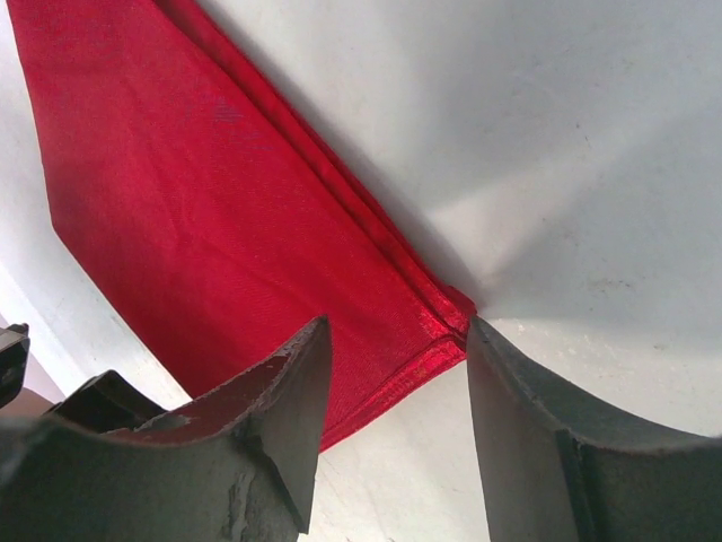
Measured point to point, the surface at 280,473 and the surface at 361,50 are 0.11 metres apart.
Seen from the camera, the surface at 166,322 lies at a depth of 0.31 metres.
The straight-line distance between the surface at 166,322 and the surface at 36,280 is 0.30 metres.
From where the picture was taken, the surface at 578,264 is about 0.12 metres away.
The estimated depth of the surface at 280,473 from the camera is 0.09 metres.
